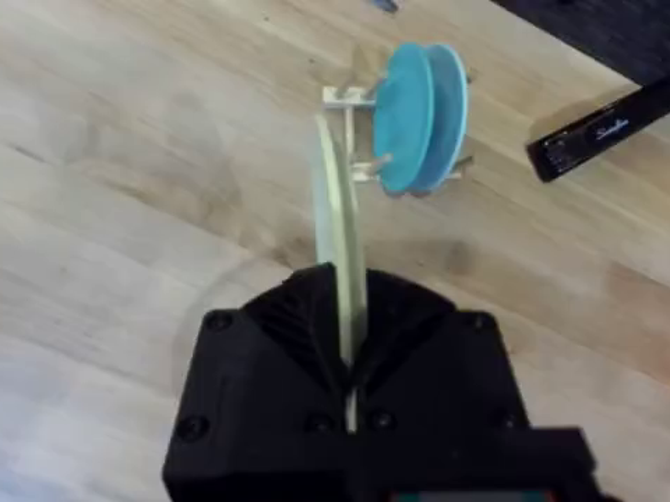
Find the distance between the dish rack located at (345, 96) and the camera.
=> 44.7 centimeters
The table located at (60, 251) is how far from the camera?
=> 41.7 centimeters
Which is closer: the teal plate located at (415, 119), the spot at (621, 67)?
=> the teal plate located at (415, 119)
